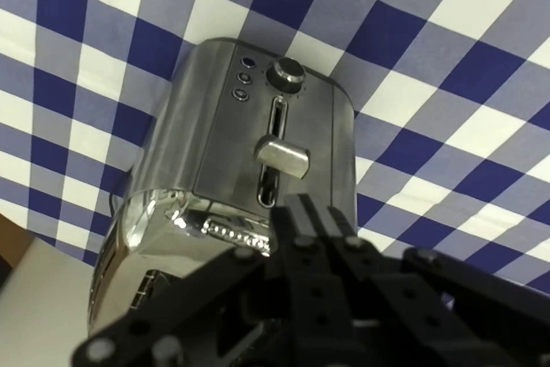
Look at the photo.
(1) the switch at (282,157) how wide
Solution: Somewhere near 1.6 cm.
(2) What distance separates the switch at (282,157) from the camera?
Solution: The depth is 24.0 cm.
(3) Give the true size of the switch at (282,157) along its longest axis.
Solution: About 3.2 cm, I think.
